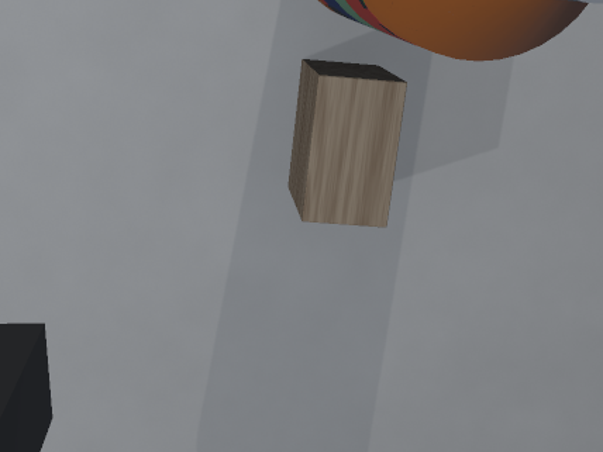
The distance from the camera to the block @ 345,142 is 12.5 inches.
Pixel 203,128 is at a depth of 14.2 inches.
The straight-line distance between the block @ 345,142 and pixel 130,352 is 6.0 inches.
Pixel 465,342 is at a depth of 16.1 inches.
